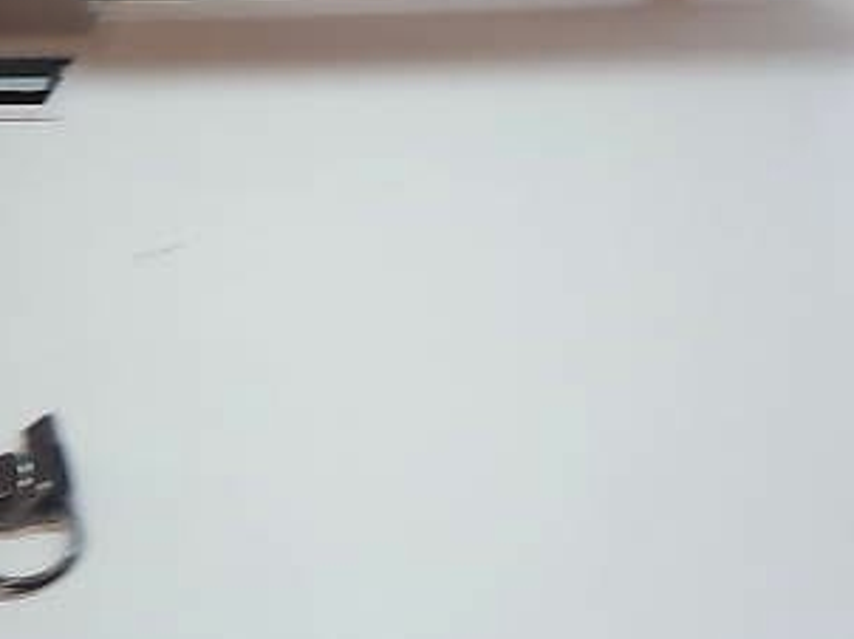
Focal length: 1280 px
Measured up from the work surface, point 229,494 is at 0.00 metres.
